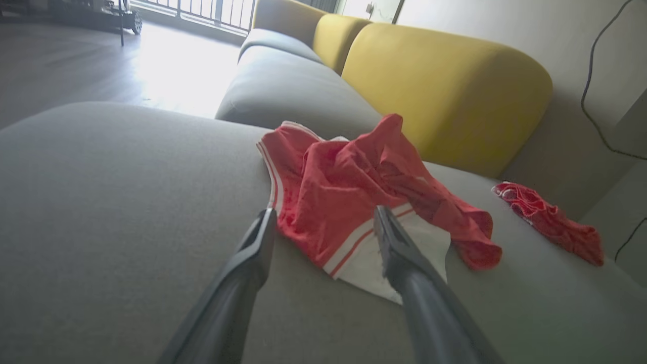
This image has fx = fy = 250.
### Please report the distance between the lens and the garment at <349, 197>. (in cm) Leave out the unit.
27.5

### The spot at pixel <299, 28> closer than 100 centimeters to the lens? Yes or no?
No.

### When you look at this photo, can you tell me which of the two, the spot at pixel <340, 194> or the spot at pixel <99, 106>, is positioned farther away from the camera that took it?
spot at pixel <99, 106>

